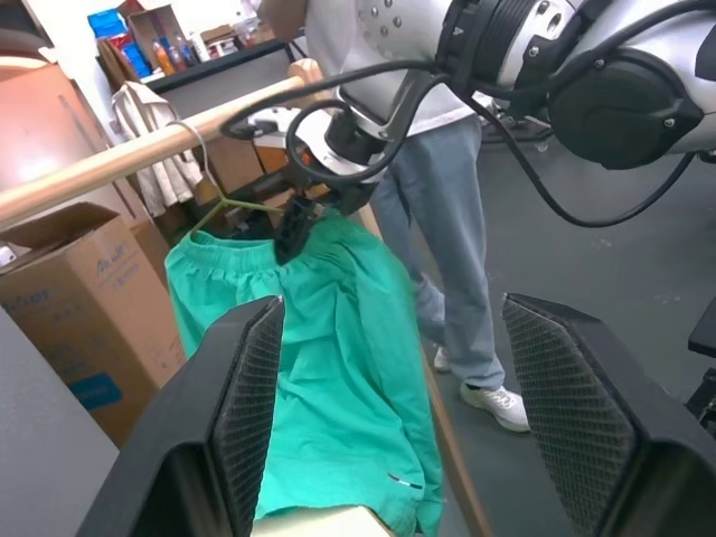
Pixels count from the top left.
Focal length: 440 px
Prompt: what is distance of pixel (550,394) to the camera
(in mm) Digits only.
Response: 85

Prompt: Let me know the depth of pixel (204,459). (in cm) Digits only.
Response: 6.1

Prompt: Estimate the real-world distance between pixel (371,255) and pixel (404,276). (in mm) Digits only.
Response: 44

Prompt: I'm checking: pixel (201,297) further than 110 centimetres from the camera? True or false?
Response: false

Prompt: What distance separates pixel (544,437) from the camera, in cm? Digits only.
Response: 8.9

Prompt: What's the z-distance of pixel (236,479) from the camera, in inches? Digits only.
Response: 2.7

